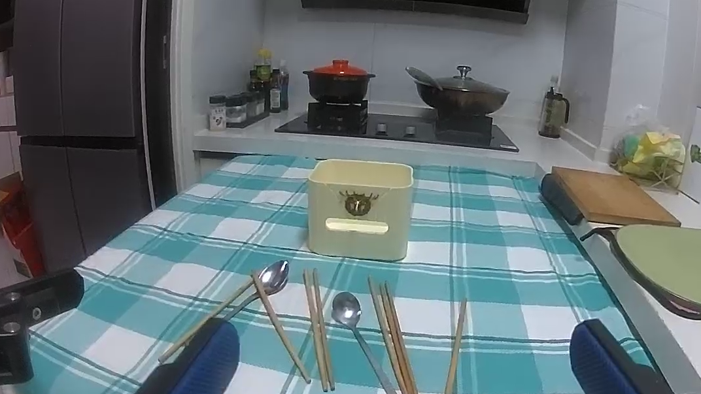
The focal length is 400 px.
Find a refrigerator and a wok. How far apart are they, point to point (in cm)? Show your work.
Refrigerator: at (76, 63), depth ~ 97.7 cm
Wok: at (461, 95), depth ~ 119.0 cm
Gap in the image plane ~ 130.5 cm
Depth gap = 119.0 - 97.7 = 21.3 cm
Distance = sqrt(gap in the image plane**2 + depth gap**2) = sqrt(130.5**2 + 21.3**2) = 132.2 cm
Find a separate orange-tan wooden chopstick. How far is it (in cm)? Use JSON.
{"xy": [454, 355], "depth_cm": 42.6}
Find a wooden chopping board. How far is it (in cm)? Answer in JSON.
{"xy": [607, 198], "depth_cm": 74.3}
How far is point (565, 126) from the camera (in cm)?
142.2
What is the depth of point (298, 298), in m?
0.509
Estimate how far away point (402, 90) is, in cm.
158.0
